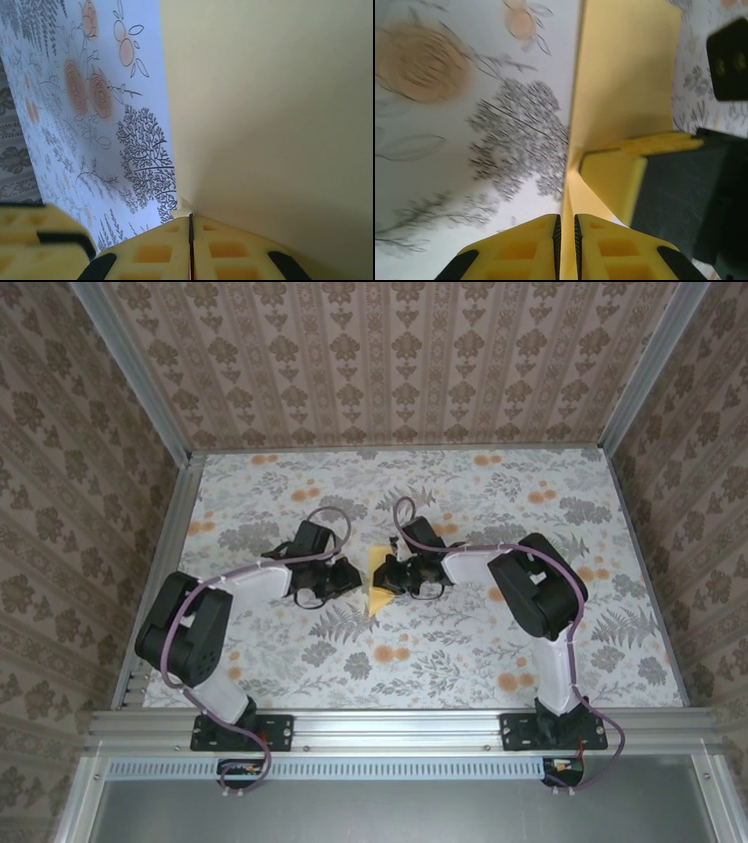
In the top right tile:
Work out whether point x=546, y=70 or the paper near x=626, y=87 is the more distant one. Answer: The paper near x=626, y=87
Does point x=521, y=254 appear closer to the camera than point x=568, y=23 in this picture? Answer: Yes
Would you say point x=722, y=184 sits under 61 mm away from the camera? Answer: No
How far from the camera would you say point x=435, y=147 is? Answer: 90 mm
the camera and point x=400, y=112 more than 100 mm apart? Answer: No
